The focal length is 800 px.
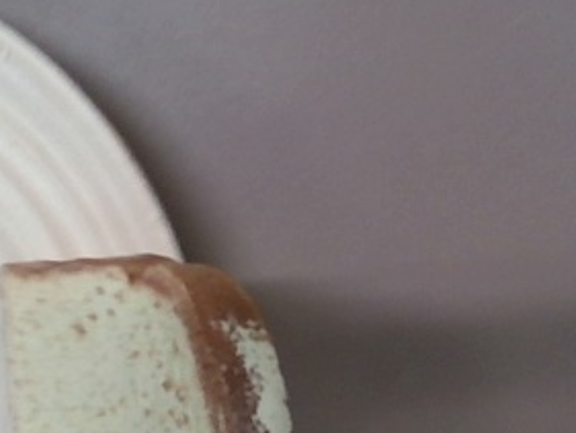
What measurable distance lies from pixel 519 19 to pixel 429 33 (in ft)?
0.11

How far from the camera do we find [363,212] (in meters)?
0.29

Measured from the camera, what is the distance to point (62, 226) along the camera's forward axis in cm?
26.8

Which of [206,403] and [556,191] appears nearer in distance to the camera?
[206,403]

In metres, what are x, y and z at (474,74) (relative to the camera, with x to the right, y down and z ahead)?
(0.067, -0.051, 0.293)

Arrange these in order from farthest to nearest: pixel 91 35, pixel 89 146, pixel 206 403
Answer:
pixel 91 35, pixel 89 146, pixel 206 403

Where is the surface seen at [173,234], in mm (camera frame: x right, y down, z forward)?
(-43, 7, 295)

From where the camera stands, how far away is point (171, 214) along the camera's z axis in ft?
0.97

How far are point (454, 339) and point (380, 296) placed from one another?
0.03 m

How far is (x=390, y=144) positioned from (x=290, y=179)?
3.9 cm

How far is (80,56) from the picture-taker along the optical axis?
292 mm

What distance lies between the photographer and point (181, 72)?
11.52 inches

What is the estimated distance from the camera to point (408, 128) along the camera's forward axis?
11.56 inches

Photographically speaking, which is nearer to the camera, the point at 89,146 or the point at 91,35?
the point at 89,146

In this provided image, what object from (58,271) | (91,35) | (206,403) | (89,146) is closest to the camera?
(206,403)

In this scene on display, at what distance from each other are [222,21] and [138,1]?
0.101 ft

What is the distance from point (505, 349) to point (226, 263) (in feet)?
0.36

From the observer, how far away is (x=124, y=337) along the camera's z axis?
6.72 inches

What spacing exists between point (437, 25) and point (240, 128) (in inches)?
3.14

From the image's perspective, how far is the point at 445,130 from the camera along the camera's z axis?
294 millimetres

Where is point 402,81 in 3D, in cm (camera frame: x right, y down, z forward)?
(4.1, -4.8, 29.3)

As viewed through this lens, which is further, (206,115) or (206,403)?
(206,115)

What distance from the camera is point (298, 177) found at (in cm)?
29.4
